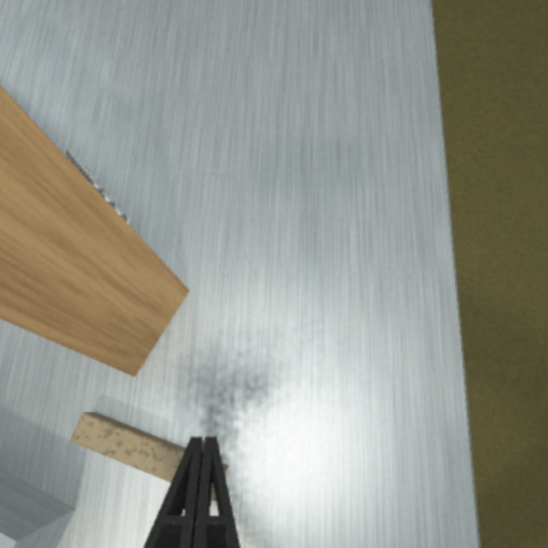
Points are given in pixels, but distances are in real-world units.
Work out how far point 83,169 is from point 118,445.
15.8 cm.
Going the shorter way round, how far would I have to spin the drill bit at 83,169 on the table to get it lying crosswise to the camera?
48°.
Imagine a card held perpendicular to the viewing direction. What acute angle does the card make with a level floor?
17°.
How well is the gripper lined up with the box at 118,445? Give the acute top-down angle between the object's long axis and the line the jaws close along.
20°.
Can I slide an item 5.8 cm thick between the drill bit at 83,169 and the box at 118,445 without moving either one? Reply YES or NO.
YES.
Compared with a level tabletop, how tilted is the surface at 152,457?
0°.
